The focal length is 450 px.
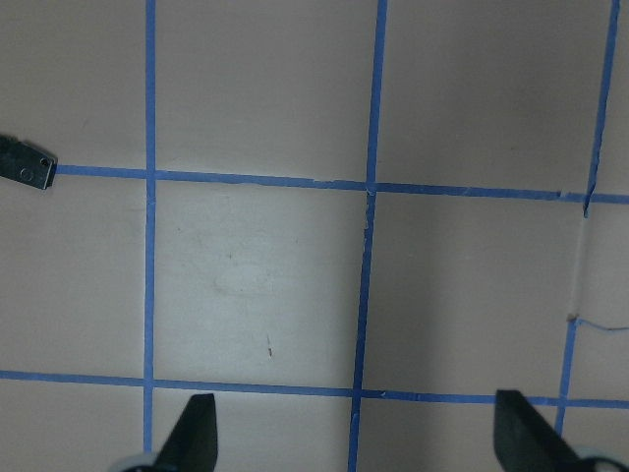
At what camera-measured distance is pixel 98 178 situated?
0.49 m

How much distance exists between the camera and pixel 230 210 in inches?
19.60

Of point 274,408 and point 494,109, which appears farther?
point 274,408

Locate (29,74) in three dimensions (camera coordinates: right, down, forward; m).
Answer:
(-0.304, -0.169, 0.476)

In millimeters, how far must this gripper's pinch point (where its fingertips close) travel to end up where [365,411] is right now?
400

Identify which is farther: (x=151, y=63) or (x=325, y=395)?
(x=325, y=395)

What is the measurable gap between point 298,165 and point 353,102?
89 millimetres

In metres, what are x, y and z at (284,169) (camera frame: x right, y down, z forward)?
(-0.037, -0.071, 0.493)

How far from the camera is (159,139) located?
1.596 feet

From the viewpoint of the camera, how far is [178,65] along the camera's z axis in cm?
47.7

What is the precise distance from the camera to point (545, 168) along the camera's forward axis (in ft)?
1.63

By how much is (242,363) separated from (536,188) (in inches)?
15.05

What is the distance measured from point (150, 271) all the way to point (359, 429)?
301mm

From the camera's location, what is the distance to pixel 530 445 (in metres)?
0.12

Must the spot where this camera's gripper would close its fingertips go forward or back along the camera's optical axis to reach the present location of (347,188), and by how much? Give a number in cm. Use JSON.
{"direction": "forward", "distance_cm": 33.6}

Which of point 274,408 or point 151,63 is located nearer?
point 151,63

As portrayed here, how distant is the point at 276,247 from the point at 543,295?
0.31m

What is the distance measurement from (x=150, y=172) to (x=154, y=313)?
0.515 ft

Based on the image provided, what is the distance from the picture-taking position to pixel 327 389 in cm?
52.7

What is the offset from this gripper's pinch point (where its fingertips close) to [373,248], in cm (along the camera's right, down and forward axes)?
(4.9, -4.4, 34.5)

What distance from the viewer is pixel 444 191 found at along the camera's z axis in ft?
1.63

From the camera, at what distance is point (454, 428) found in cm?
53.4

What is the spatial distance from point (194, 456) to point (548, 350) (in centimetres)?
50.7

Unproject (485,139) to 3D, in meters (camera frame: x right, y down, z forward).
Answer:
(0.179, -0.104, 0.490)

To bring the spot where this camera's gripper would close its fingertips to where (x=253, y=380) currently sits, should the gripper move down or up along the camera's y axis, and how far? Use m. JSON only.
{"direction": "down", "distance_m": 0.108}
